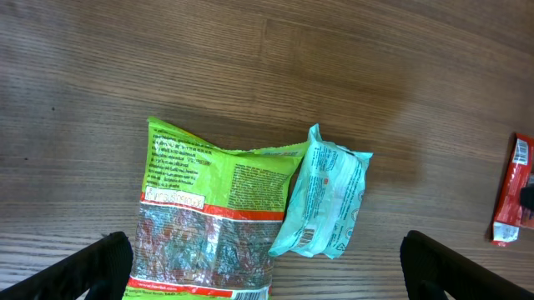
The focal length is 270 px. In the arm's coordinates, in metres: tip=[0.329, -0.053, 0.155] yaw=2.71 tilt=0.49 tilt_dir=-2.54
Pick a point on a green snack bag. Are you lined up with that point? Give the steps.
Green snack bag: pixel (214, 191)
Where the gripper would land: (223, 184)
Offset right in the image ≈ -0.007 m
Offset up in the image ≈ -0.006 m
Image right, in the arm's axes = (cos(yaw), sin(yaw)) = (cos(2.71), sin(2.71)) = (-0.908, 0.418)
Image up, in the arm's axes = (-sin(yaw), cos(yaw)) = (-0.418, -0.908)
Move = offset right * image right + offset up * image up = -0.007 * (-0.908, 0.418) + (-0.006) * (-0.418, -0.908) = (0.009, 0.003) m
New position = tip + move = (0.329, -0.053) + (0.009, 0.003) = (0.338, -0.050) m
Length of the move = sqrt(0.009^2 + 0.003^2) = 0.009 m
Lined up (within 0.02 m)? 0.009 < 0.02, so yes
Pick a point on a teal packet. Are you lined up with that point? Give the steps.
Teal packet: pixel (318, 226)
Where the gripper would land: (223, 184)
Offset right in the image ≈ 0.086 m
Offset up in the image ≈ -0.040 m
Image right, in the arm's axes = (cos(yaw), sin(yaw)) = (cos(2.71), sin(2.71)) = (-0.908, 0.418)
Image up, in the arm's axes = (-sin(yaw), cos(yaw)) = (-0.418, -0.908)
Move = offset right * image right + offset up * image up = 0.086 * (-0.908, 0.418) + (-0.040) * (-0.418, -0.908) = (-0.061, 0.072) m
New position = tip + move = (0.329, -0.053) + (-0.061, 0.072) = (0.268, 0.019) m
Length of the move = sqrt((-0.061)^2 + 0.072^2) = 0.094 m
Lined up (within 0.02 m)? 0.094 >= 0.02, so no
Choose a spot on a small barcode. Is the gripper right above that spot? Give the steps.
Small barcode: pixel (520, 159)
Where the gripper would land: (223, 184)
Offset right in the image ≈ 0.401 m
Offset up in the image ≈ 0.015 m
Image right, in the arm's axes = (cos(yaw), sin(yaw)) = (cos(2.71), sin(2.71)) = (-0.908, 0.418)
Image up, in the arm's axes = (-sin(yaw), cos(yaw)) = (-0.418, -0.908)
Move = offset right * image right + offset up * image up = 0.401 * (-0.908, 0.418) + 0.015 * (-0.418, -0.908) = (-0.370, 0.154) m
New position = tip + move = (0.329, -0.053) + (-0.370, 0.154) = (-0.041, 0.101) m
Length of the move = sqrt((-0.370)^2 + 0.154^2) = 0.401 m
Lined up (within 0.02 m)? 0.401 >= 0.02, so no
